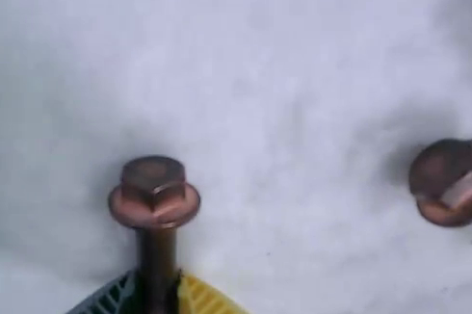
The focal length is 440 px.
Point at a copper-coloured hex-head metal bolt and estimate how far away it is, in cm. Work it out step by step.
Position in the image: (449, 172)
Edge pixels: (449, 139), (449, 226)
Size in pixels = 226 - 139 = 87 px
True size ~ 1.8 cm
Distance = focal length * true size / size in pixels = 440 * 1.8 / 87 = 9.1 cm
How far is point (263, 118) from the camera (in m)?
0.089
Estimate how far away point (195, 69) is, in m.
0.084
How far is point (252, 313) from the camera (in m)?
0.122
